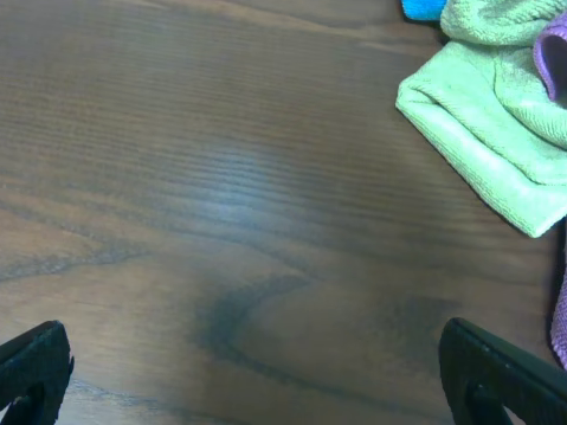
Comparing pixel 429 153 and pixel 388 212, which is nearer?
pixel 388 212

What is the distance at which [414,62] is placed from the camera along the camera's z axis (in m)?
0.28

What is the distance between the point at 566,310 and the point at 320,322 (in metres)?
0.12

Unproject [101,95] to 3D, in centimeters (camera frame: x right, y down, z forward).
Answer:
(-10.8, -7.0, 21.8)

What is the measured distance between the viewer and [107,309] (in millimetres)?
165

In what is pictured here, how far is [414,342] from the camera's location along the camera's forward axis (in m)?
0.19

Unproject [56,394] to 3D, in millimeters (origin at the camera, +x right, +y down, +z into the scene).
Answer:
(-54, 43, 86)

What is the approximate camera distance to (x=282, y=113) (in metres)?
0.24

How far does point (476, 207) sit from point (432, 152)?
42mm

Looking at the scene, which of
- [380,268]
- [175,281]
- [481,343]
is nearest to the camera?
[481,343]

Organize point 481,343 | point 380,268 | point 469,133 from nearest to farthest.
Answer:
1. point 481,343
2. point 380,268
3. point 469,133

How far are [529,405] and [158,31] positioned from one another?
269mm

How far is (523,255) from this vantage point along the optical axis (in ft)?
0.72

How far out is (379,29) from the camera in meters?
0.29

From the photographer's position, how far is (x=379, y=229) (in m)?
0.21

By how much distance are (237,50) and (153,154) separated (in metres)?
0.10

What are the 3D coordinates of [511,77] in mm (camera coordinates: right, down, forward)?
(144, -85, 255)

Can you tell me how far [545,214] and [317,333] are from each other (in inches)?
5.35

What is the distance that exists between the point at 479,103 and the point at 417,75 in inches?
1.60

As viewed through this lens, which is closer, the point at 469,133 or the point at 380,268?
the point at 380,268

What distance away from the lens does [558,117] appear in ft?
0.77

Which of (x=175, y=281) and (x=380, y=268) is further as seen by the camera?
(x=380, y=268)

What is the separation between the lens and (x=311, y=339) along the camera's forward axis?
0.18 m
